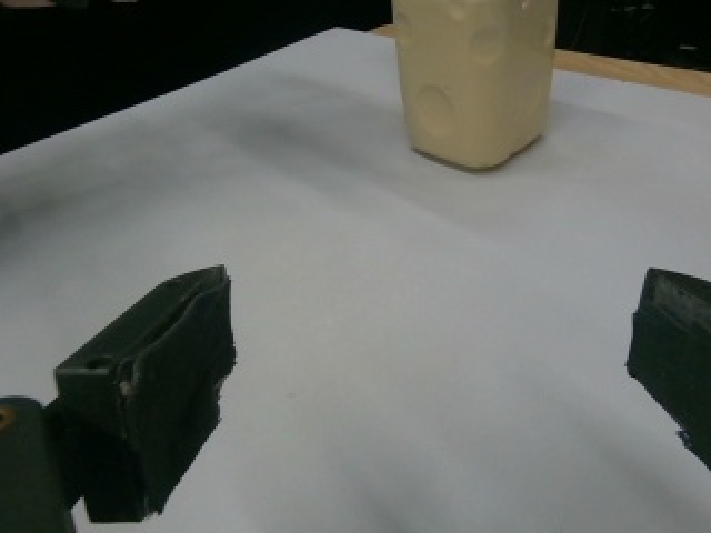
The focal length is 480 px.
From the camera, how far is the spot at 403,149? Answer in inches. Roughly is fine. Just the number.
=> 14
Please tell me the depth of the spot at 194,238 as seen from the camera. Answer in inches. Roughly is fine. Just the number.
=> 13
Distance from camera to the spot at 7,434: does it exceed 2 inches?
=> yep
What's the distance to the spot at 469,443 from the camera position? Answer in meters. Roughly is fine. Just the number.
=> 0.18
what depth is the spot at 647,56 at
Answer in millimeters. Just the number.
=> 1661
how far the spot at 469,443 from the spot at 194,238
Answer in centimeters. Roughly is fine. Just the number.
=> 22
